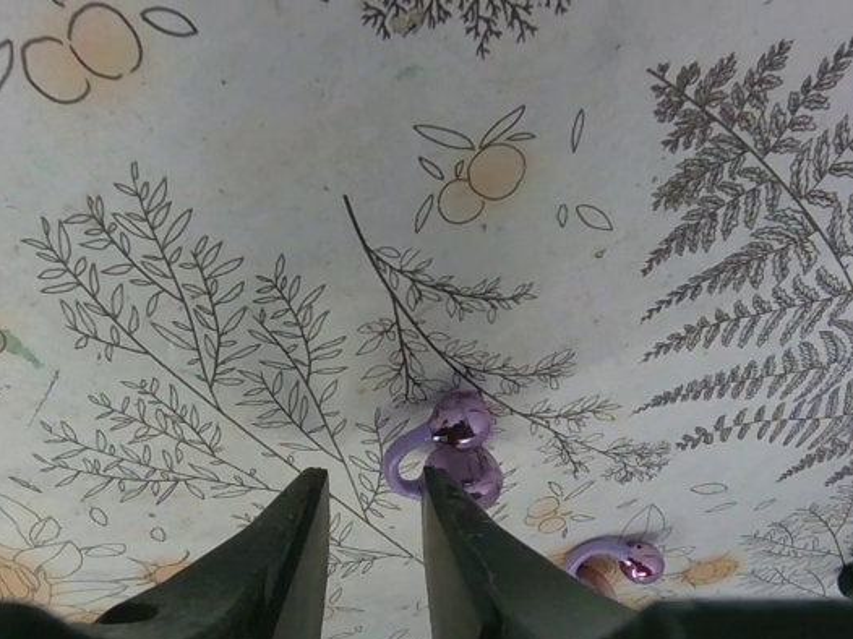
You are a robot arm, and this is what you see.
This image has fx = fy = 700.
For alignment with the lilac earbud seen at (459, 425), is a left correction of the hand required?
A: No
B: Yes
A: No
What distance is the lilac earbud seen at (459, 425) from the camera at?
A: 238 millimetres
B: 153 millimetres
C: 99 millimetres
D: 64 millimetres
B: 153 millimetres
